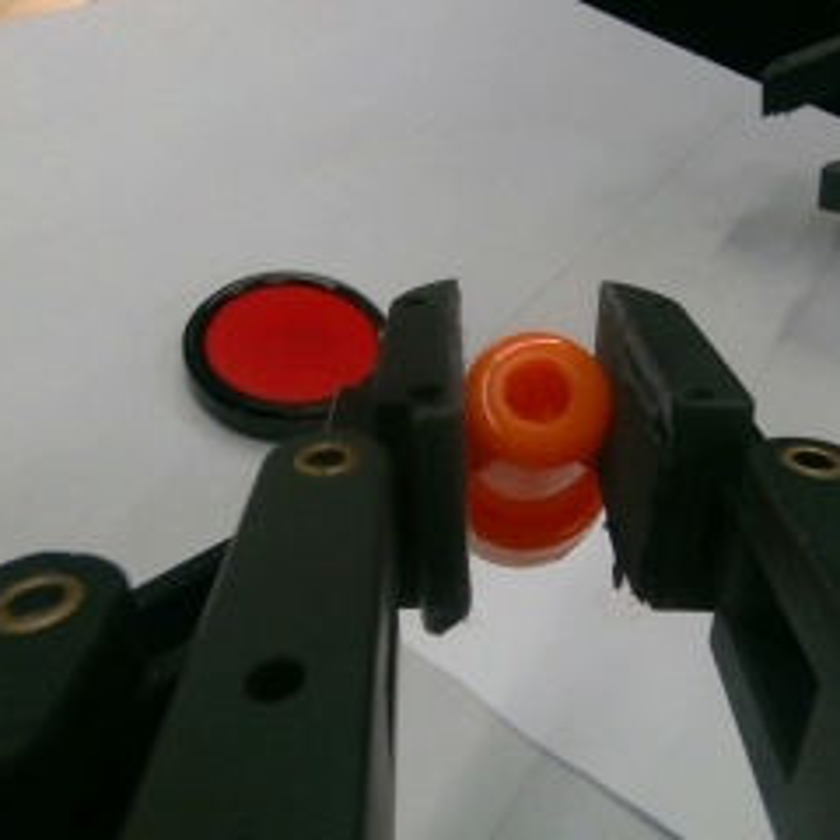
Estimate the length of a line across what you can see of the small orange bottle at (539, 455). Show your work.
Physical span ≈ 3.2 cm
Opposite edges: (539, 334), (539, 561)
Span in pixels = 561 − 334 = 227 px
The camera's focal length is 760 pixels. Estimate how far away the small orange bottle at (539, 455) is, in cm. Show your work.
Distance from the camera = focal length × physical span ÷ span in pixels = 760 × 3.2 ÷ 227 = 10.7 cm
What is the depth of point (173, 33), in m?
0.39
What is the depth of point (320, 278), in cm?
26.8
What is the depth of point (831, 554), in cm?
6.4
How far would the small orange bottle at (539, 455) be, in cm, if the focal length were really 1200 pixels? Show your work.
Distance from the camera = focal length × physical span ÷ span in pixels = 1200 × 3.2 ÷ 227 = 16.9 cm
